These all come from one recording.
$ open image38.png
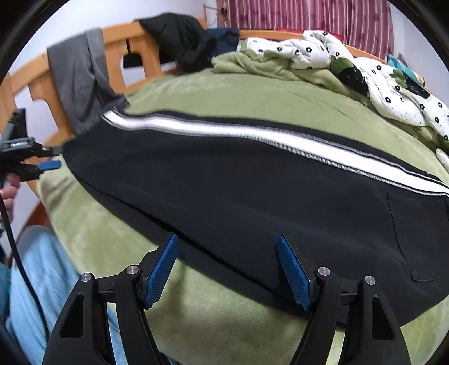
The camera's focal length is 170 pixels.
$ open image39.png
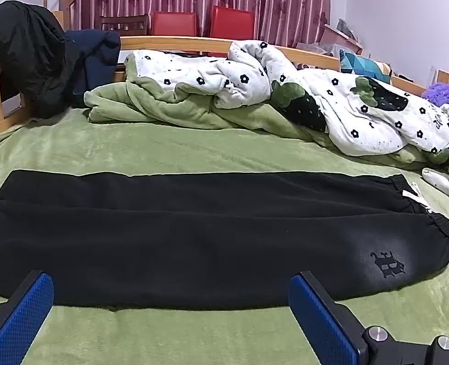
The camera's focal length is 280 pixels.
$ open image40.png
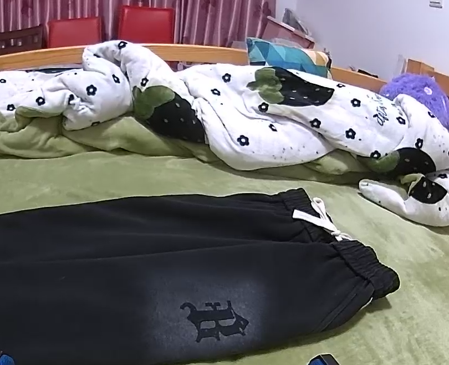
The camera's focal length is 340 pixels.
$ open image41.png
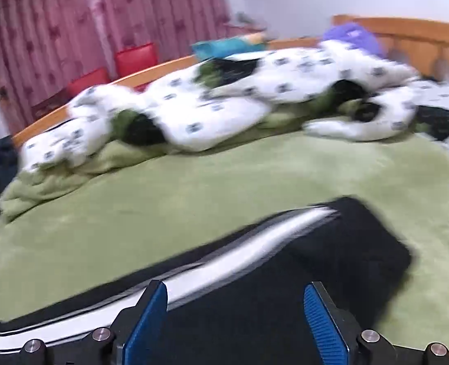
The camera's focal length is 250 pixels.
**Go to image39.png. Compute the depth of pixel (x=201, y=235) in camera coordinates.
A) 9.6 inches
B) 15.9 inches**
B)

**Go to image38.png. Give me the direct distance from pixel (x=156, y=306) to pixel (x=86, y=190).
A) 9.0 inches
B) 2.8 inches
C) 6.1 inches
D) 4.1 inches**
A)

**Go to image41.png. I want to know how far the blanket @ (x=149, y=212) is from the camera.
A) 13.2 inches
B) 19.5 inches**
B)

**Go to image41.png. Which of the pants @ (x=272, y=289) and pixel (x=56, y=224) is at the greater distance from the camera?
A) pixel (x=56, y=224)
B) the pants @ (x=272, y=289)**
A)

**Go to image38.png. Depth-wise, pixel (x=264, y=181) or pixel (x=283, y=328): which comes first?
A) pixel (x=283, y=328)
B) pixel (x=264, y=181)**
A)

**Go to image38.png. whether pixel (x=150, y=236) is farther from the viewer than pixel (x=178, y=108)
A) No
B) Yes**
A)

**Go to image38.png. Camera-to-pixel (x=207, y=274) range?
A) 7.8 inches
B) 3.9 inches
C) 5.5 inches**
C)

